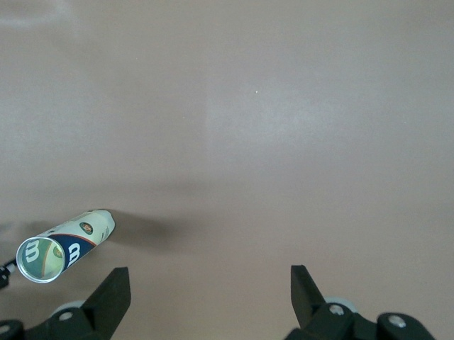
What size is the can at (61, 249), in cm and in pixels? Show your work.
Actual size ≈ 19.4 cm
Edges: (19, 269), (114, 225)
Size in pixels = sqrt((114 - 19)^2 + (269 - 225)^2) = 105 px
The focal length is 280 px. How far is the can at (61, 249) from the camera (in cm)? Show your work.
Depth = focal length * actual size / size in pixels = 280 * 19.4 / 105 = 51.7 cm
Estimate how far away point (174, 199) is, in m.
0.629
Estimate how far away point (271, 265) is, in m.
0.643
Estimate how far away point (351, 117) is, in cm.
60.7
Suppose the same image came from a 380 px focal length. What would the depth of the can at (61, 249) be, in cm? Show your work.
Depth = focal length * actual size / size in pixels = 380 * 19.4 / 105 = 70.2 cm
